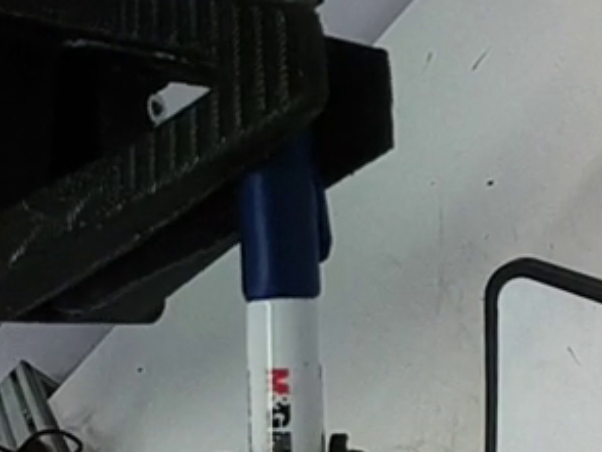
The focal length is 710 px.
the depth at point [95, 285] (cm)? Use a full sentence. Looking through the camera, point [95, 285] is about 12.0 centimetres away.
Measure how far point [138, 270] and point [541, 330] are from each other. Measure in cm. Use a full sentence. A straight line from point [138, 270] to point [541, 330] would be 15.6 centimetres long.
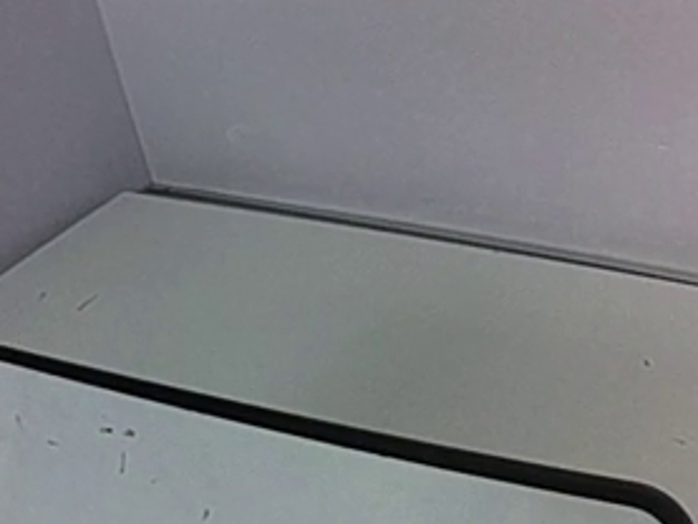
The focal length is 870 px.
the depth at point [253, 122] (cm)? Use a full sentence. Looking through the camera, point [253, 122] is about 88.1 centimetres away.
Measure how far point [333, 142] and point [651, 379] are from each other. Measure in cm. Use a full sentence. A straight line from point [333, 142] to point [651, 379] would be 40.7 centimetres long.
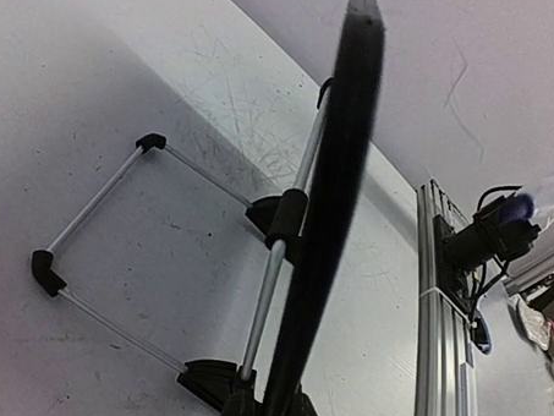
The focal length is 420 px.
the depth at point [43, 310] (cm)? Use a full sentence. Looking through the camera, point [43, 310] is about 18.4 centimetres away.
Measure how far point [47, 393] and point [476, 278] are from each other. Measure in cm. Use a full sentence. A straight line from point [47, 393] to point [476, 278] would be 60.8 centimetres long.
